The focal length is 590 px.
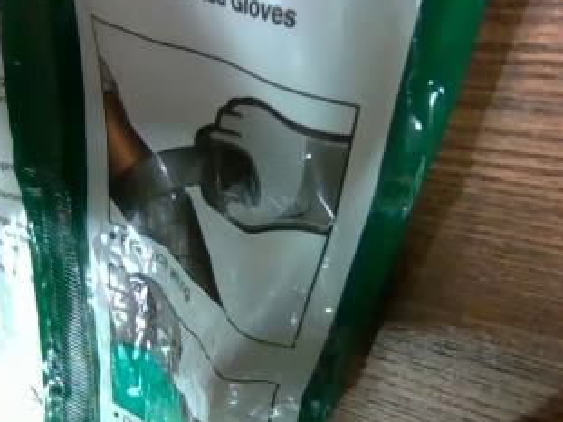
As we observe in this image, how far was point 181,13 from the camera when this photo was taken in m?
0.083

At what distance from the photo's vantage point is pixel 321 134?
3.00 inches

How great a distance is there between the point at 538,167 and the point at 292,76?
0.034 meters

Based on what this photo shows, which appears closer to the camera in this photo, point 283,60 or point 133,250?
point 283,60

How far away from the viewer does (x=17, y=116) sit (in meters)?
0.118

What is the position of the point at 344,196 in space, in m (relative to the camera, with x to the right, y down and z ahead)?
(0.009, -0.002, 0.078)

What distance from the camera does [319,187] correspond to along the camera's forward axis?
79mm

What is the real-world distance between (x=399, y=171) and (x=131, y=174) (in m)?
0.050

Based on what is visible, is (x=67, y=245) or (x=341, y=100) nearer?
(x=341, y=100)

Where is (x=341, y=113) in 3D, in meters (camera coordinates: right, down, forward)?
(0.008, -0.012, 0.074)

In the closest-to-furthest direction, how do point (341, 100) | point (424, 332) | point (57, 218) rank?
point (341, 100)
point (424, 332)
point (57, 218)

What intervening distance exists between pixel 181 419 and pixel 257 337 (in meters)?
0.031

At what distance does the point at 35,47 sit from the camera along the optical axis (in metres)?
0.108

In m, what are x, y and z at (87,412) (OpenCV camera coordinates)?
(-0.047, 0.049, 0.142)

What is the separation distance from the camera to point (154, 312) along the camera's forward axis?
0.370 ft

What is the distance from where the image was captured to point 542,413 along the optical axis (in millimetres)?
86

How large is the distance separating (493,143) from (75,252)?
0.085m

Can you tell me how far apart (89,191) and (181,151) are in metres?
0.030

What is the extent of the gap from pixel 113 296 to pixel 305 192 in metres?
0.058

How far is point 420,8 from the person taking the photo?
68 mm

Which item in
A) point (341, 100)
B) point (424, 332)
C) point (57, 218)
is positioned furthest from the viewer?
point (57, 218)

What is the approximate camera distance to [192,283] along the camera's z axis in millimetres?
97

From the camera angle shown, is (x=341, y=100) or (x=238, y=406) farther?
(x=238, y=406)
